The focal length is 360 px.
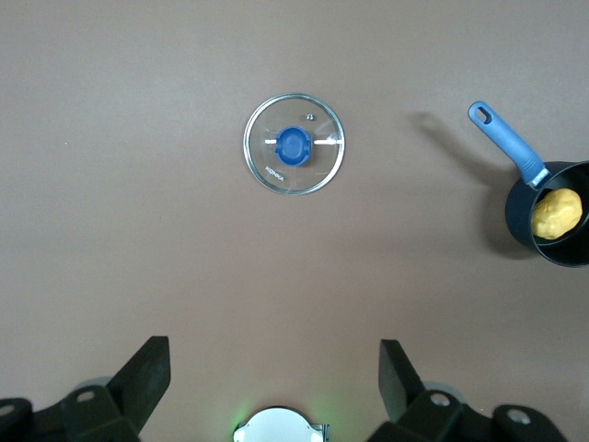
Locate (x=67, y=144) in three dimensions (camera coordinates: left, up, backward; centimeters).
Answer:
(40.8, 14.4, -62.8)

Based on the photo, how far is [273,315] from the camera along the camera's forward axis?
0.692 metres

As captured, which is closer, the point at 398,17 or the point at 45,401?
the point at 398,17

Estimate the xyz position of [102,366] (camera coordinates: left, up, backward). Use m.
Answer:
(0.399, -0.291, -0.725)

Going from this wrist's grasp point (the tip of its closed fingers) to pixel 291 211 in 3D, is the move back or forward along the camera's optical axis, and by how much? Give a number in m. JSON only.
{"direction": "forward", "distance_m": 0.483}

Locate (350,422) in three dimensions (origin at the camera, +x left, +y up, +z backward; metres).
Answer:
(-0.110, -0.411, -0.739)

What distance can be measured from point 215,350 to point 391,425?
0.681m

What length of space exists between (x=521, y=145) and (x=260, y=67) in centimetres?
42.3

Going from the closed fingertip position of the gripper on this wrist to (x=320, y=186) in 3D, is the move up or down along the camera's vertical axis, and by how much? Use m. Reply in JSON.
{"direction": "up", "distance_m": 0.130}

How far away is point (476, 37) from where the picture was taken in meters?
0.577

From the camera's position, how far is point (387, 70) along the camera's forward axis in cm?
59.1

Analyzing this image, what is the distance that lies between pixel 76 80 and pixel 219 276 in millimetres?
421

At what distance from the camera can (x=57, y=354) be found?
2.366 feet

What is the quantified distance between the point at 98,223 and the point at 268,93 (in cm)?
39.2

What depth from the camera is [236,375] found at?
0.722m

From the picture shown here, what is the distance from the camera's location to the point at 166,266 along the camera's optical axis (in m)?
0.675

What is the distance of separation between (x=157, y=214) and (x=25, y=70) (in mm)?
323

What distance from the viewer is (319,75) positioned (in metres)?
0.595

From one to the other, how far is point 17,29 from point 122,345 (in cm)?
59.2

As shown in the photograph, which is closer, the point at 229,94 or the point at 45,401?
the point at 229,94

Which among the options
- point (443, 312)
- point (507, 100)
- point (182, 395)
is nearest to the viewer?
point (507, 100)

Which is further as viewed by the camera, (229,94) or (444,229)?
(444,229)

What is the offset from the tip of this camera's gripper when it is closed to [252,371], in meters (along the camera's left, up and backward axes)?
(0.080, -0.234, -0.555)

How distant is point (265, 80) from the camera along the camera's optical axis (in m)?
0.599

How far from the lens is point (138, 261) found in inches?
26.55

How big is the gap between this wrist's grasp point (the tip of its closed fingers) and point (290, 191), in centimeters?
49.0

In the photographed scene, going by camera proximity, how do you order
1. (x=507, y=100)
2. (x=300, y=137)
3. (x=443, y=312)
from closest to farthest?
(x=300, y=137) → (x=507, y=100) → (x=443, y=312)
